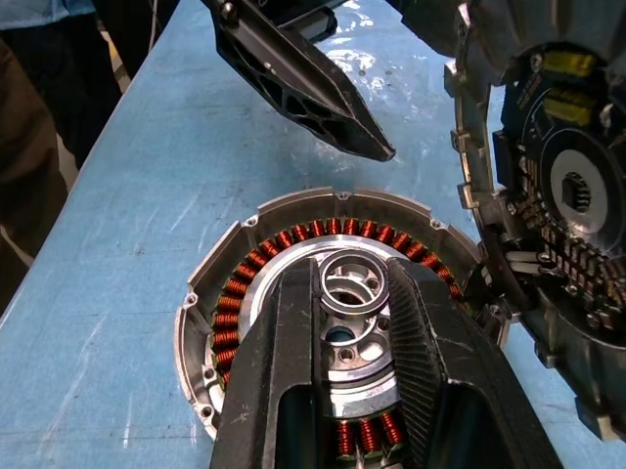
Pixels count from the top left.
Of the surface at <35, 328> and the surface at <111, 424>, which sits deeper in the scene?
the surface at <35, 328>
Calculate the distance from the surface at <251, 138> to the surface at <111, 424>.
6.4 inches
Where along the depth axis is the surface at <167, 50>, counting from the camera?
12.3 inches
